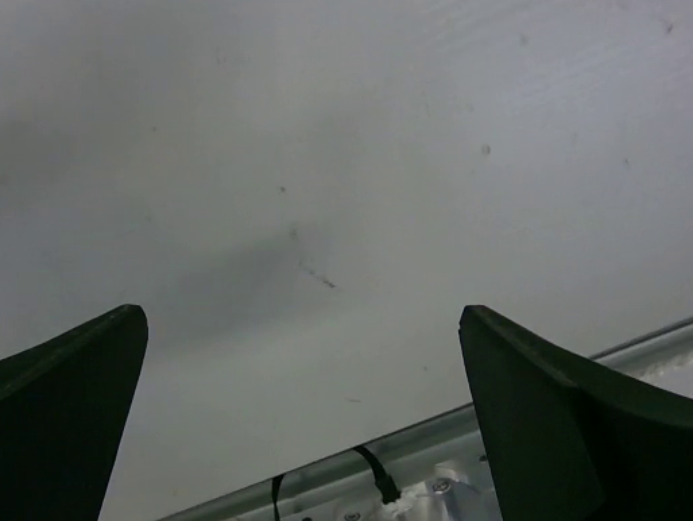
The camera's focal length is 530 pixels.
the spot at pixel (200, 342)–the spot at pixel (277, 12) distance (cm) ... 16.1
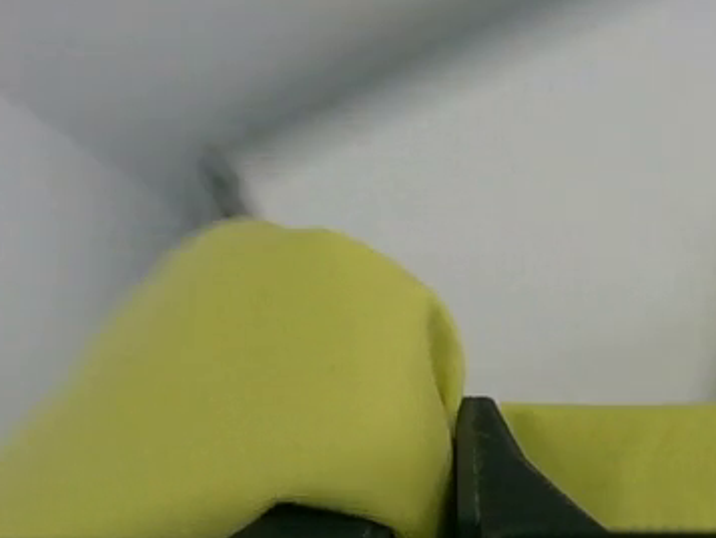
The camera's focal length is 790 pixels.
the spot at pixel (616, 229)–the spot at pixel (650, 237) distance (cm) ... 2.3
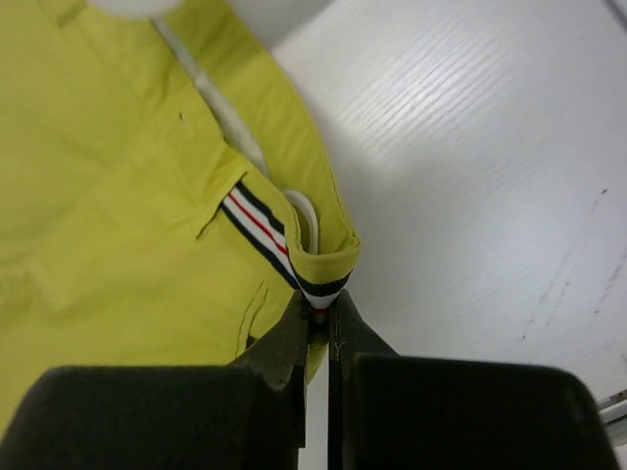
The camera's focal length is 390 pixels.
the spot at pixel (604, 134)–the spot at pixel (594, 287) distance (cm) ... 9.4
